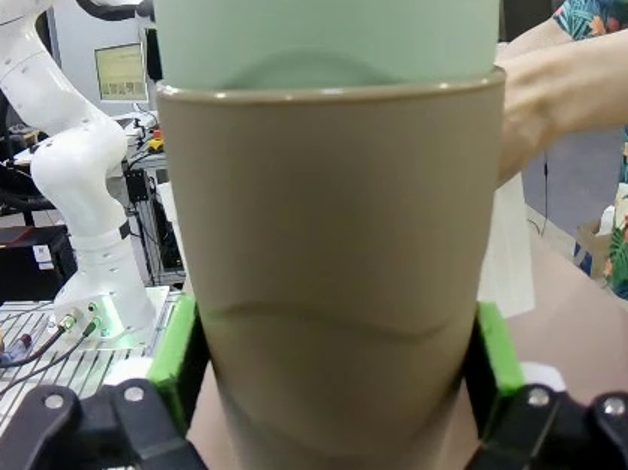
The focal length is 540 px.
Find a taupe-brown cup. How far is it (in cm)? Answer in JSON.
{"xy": [336, 207], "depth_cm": 9.0}
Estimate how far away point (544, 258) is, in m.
0.77
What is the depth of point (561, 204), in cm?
305.0
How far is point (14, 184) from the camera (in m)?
2.46
